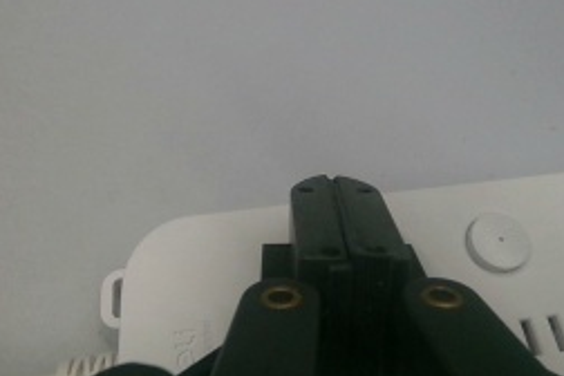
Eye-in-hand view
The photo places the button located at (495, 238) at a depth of 11 centimetres.
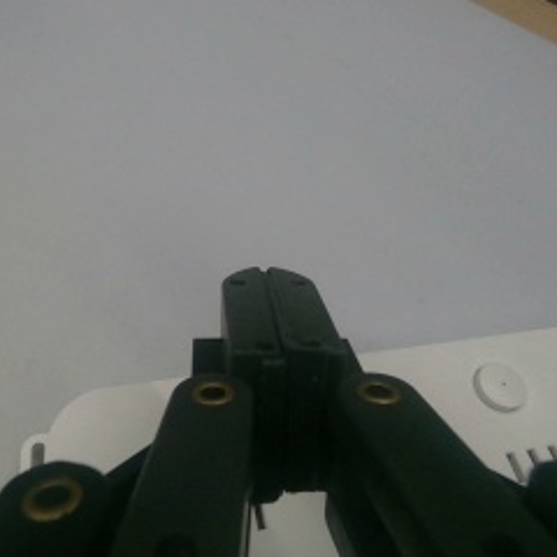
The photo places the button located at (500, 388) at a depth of 15 centimetres.
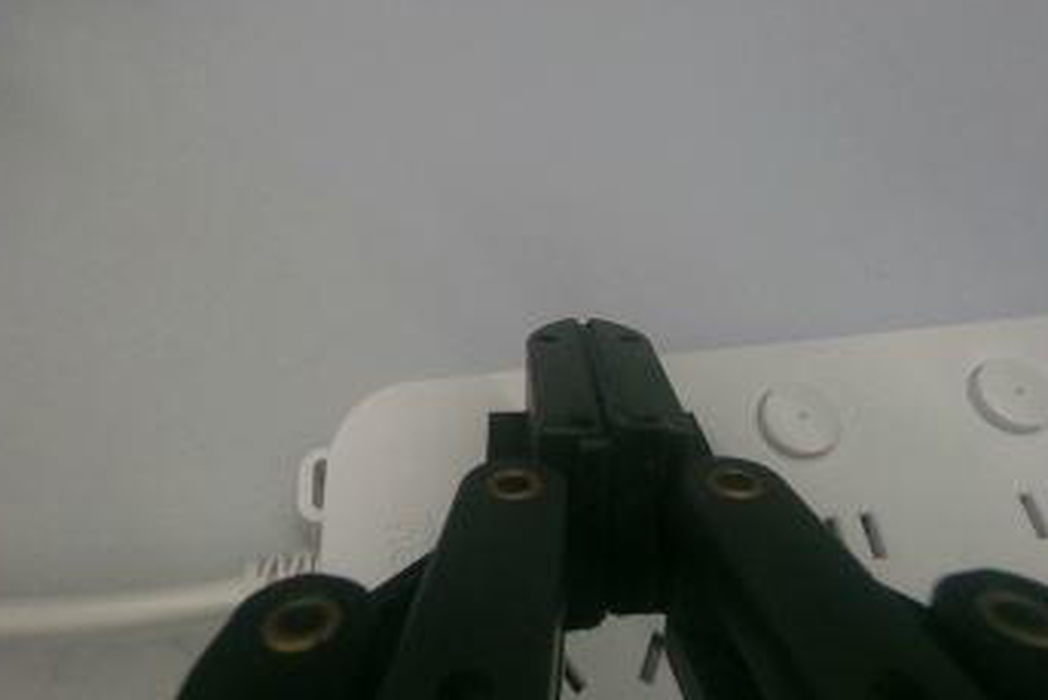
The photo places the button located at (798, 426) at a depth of 12 centimetres.
